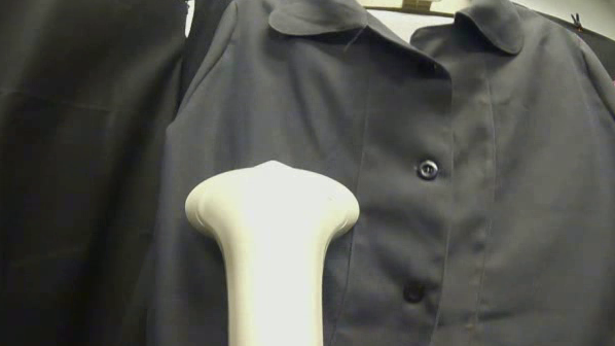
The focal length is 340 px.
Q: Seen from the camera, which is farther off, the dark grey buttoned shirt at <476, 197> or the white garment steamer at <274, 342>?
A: That's the dark grey buttoned shirt.
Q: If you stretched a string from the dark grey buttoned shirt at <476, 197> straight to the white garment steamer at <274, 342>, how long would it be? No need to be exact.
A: About 18 cm, straight-line.
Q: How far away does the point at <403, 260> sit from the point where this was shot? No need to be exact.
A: Its depth is about 21 cm.
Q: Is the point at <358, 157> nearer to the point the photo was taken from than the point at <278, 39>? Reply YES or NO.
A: YES
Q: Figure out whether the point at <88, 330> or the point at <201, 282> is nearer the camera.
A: The point at <201, 282>, I think.
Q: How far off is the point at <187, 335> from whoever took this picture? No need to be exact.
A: About 20 cm from the camera.
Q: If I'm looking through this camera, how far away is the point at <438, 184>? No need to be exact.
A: About 22 cm.
